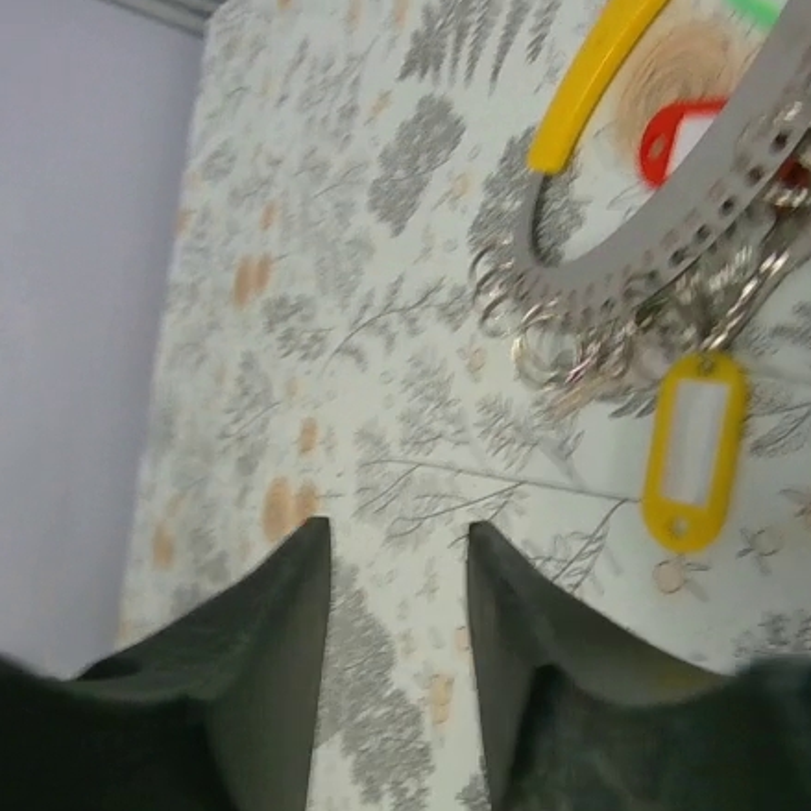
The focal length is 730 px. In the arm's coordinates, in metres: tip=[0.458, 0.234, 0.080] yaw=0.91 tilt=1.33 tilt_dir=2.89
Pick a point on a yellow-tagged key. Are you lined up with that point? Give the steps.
Yellow-tagged key: at (701, 392)
Spot straight below the gripper: (643, 551)
Gap right in the picture ~ 0.024 m
Gap up in the picture ~ 0.036 m
Picture right, in the arm's axes = (cos(yaw), sin(yaw)) = (cos(0.91), sin(0.91)) = (0.614, 0.790)
Picture up, in the arm's axes = (-sin(yaw), cos(yaw)) = (-0.790, 0.614)
Move = gap right * picture right + gap up * picture up = 0.024 * (0.614, 0.790) + 0.036 * (-0.790, 0.614) = (-0.014, 0.041) m
New position = tip + move = (0.458, 0.234) + (-0.014, 0.041) = (0.444, 0.275) m
Length of the move = sqrt((-0.014)**2 + 0.041**2) = 0.043 m
Lined up (within 0.02 m)? 0.043 >= 0.02, so no
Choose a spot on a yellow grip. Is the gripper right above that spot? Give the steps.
Yellow grip: at (573, 95)
Spot straight below the gripper: (643, 551)
Gap right in the picture ~ -0.006 m
Gap up in the picture ~ 0.138 m
Picture right, in the arm's axes = (cos(yaw), sin(yaw)) = (cos(0.91), sin(0.91)) = (0.614, 0.790)
Picture up, in the arm's axes = (-sin(yaw), cos(yaw)) = (-0.790, 0.614)
Move = gap right * picture right + gap up * picture up = -0.006 * (0.614, 0.790) + 0.138 * (-0.790, 0.614) = (-0.113, 0.080) m
New position = tip + move = (0.458, 0.234) + (-0.113, 0.080) = (0.345, 0.314) m
Length of the move = sqrt((-0.113)**2 + 0.080**2) = 0.138 m
Lined up (within 0.02 m)? 0.138 >= 0.02, so no
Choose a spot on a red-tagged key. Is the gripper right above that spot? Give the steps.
Red-tagged key: at (680, 124)
Spot straight below the gripper: (643, 551)
Gap right in the picture ~ 0.028 m
Gap up in the picture ~ 0.106 m
Picture right, in the arm's axes = (cos(yaw), sin(yaw)) = (cos(0.91), sin(0.91)) = (0.614, 0.790)
Picture up, in the arm's axes = (-sin(yaw), cos(yaw)) = (-0.790, 0.614)
Move = gap right * picture right + gap up * picture up = 0.028 * (0.614, 0.790) + 0.106 * (-0.790, 0.614) = (-0.067, 0.087) m
New position = tip + move = (0.458, 0.234) + (-0.067, 0.087) = (0.391, 0.321) m
Length of the move = sqrt((-0.067)**2 + 0.087**2) = 0.110 m
Lined up (within 0.02 m)? 0.110 >= 0.02, so no
